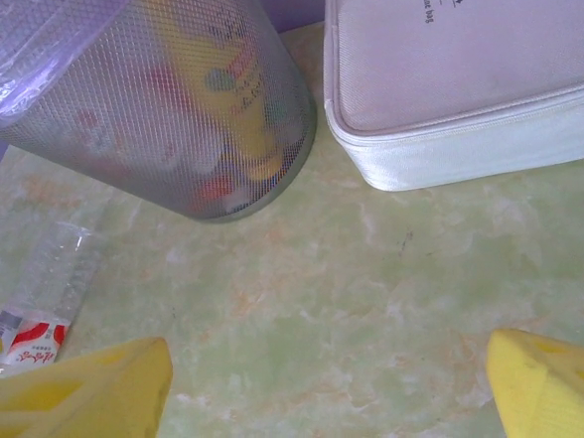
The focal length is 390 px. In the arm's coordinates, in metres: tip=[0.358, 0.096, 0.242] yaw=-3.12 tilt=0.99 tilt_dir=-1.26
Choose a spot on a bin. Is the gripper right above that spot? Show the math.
Bin: at (149, 90)
Going straight down, the gripper lands at: (455, 386)
Offset right in the image ≈ -0.131 m
Offset up in the image ≈ 0.167 m
Image right, in the arm's axes = (cos(yaw), sin(yaw)) = (cos(-3.12), sin(-3.12)) = (-1.000, -0.022)
Image up, in the arm's axes = (-sin(yaw), cos(yaw)) = (0.022, -1.000)
Move = offset right * image right + offset up * image up = -0.131 * (-1.000, -0.022) + 0.167 * (0.022, -1.000) = (0.135, -0.164) m
New position = tip + move = (0.358, 0.096) + (0.135, -0.164) = (0.493, -0.068) m
Length of the move = sqrt(0.135^2 + (-0.164)^2) = 0.212 m
Lined up (within 0.02 m)? 0.212 >= 0.02, so no
